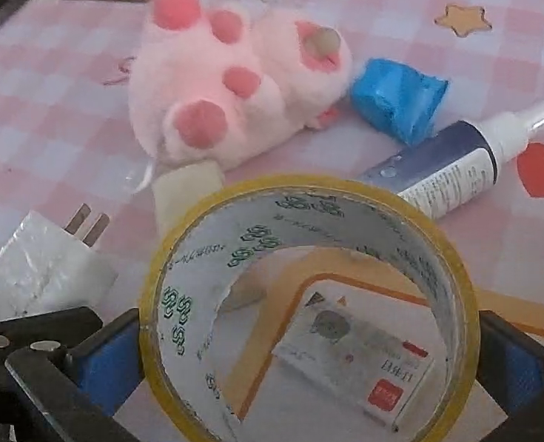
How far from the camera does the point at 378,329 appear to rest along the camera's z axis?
20.5cm

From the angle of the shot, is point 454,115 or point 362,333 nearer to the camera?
point 362,333

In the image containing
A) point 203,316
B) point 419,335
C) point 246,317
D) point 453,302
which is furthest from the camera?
point 246,317

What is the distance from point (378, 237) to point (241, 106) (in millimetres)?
112

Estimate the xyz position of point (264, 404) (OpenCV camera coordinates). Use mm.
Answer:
(-4, 73, 212)

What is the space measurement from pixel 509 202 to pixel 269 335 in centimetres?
12.4

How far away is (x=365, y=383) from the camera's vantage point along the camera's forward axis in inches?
7.63

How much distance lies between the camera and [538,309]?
20.8cm

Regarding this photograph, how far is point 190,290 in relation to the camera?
14.8 centimetres

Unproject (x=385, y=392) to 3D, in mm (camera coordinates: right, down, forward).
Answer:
(40, 62, 190)

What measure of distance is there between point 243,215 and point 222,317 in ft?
0.334

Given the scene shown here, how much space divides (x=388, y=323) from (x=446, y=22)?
0.202m

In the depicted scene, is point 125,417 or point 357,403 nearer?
point 357,403

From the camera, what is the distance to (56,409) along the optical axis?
0.072m

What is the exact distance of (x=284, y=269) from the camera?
0.803 ft

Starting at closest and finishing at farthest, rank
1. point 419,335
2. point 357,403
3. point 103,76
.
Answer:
point 357,403
point 419,335
point 103,76

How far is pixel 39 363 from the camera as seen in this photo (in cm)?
9.1

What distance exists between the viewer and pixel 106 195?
11.56 inches

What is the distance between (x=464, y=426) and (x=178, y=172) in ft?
0.512

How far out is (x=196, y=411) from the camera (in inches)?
4.92

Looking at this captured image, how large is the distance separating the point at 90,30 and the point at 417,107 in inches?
10.54

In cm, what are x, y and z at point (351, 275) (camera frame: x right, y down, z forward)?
(3.4, 2.4, 23.7)

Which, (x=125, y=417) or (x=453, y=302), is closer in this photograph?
(x=453, y=302)
